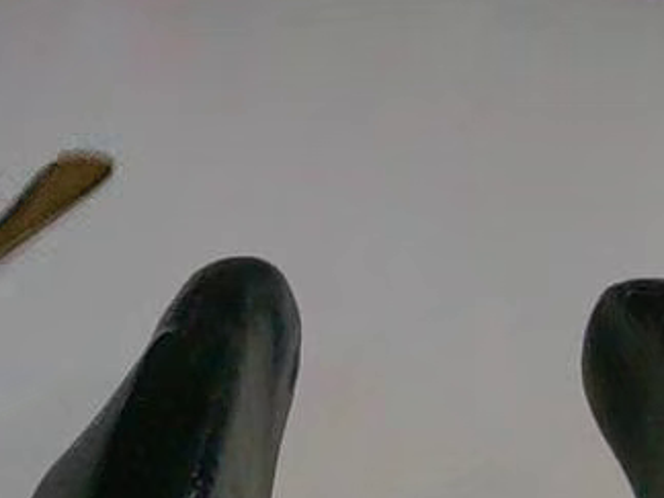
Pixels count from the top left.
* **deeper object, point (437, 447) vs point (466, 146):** Point (466, 146).
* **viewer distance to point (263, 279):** 9.7 centimetres.
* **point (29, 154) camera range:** 25.1 centimetres.
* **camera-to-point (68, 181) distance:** 23.8 centimetres.
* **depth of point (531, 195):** 26.2 centimetres.
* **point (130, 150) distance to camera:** 26.0 centimetres.
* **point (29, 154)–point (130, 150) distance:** 2.9 centimetres.
